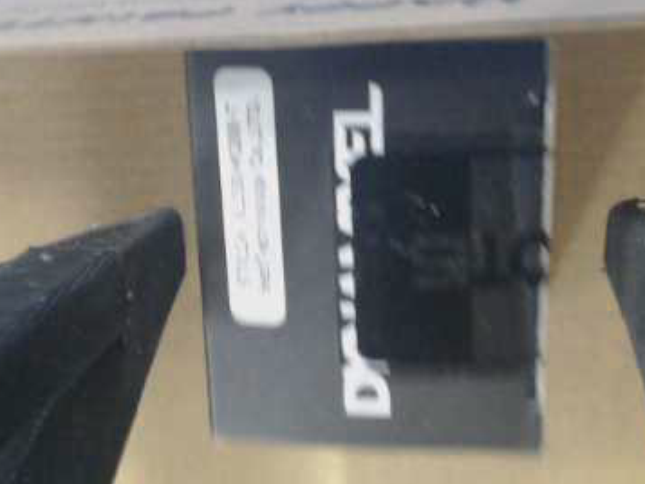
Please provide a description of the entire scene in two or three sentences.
A dark, rectangular, box-like item with large white lettering and a white rounded label lies on a tan, cardboard-like surface. Black gripper fingers are visible at the left and right edges of the view, and a pale strip with faint dark markings runs along the top. The image is somewhat blurred, and a darker square area covers part of the item's face.
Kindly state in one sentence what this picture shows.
The picture shows a blurry close view of a dark rectangular package with white lettering on a tan surface, positioned between two black gripper fingers.
Looking at this photo, what's the depth of the small black cuboid box at pixel (367, 242) in cm? Number only.
15.4
When you look at this picture and think about how far things are from the camera, which would you say is nearer, point (9, 87) or point (439, 94)?
point (439, 94)
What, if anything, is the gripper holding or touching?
The gripper does not appear to be holding or touching anything.
